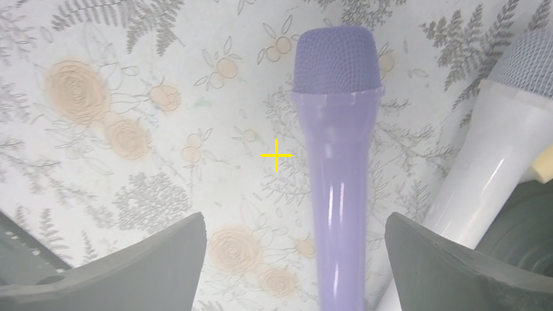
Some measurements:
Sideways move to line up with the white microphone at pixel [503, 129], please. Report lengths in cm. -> right 11
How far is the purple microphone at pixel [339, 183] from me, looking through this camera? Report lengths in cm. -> 18
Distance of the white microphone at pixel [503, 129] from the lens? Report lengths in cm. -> 17
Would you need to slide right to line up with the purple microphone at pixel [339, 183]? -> yes
